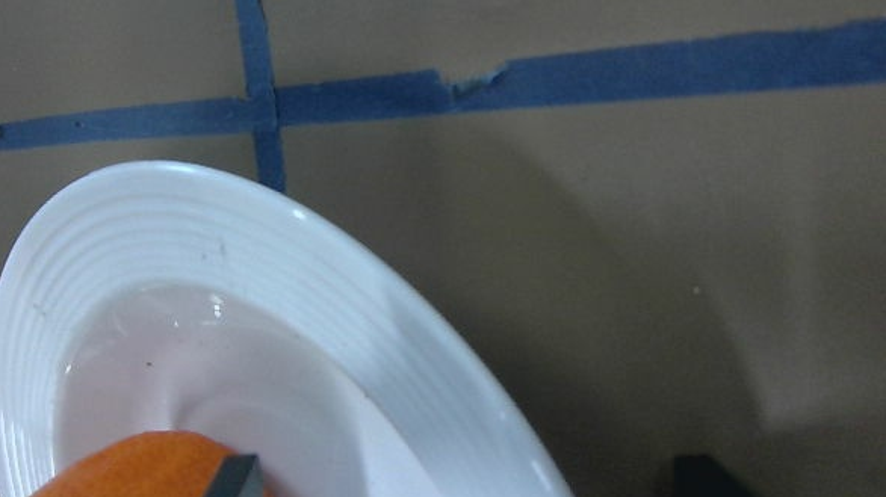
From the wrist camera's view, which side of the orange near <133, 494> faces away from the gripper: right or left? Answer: left
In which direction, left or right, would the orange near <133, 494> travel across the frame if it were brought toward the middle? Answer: right
